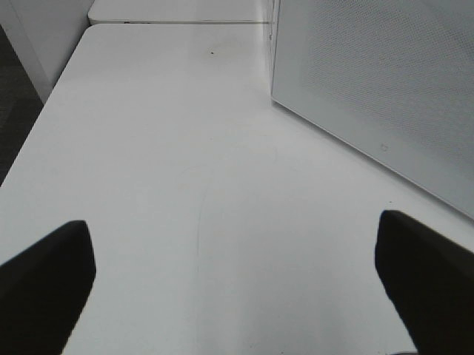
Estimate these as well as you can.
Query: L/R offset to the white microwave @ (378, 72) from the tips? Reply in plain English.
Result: 14.4 centimetres right to line up with the white microwave @ (378, 72).
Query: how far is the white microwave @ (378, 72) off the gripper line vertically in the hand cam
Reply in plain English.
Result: That's 2.6 centimetres up, gripper frame.
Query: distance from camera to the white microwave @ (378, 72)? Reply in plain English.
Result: Roughly 36.1 centimetres from the viewpoint.
